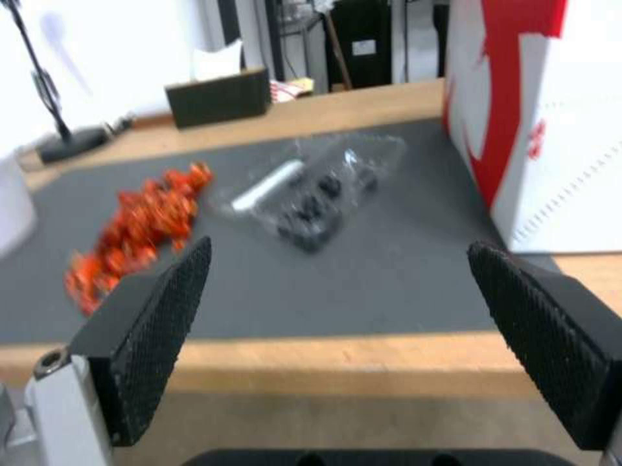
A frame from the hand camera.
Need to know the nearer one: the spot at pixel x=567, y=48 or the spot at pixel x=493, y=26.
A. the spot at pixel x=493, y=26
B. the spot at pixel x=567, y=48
B.
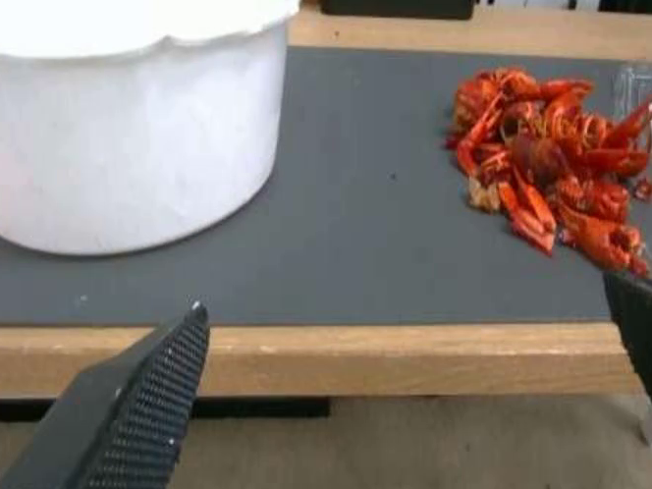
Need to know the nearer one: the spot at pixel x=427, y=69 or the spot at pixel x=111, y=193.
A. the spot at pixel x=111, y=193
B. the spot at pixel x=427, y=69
A.
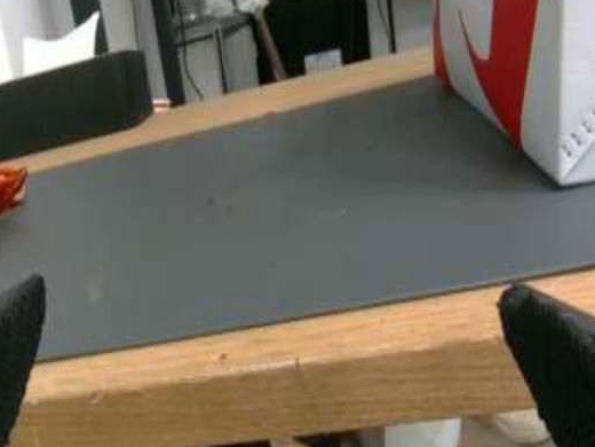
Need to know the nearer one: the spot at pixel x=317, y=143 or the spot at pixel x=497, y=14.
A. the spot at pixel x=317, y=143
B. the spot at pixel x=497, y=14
B.
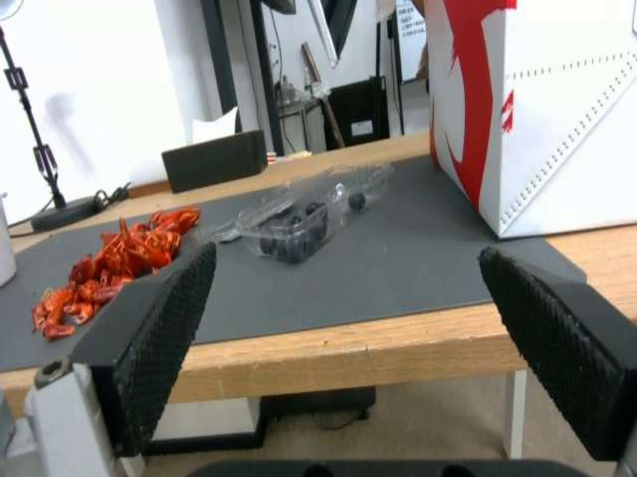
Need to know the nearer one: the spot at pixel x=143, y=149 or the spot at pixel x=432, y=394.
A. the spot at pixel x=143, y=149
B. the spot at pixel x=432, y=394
A.
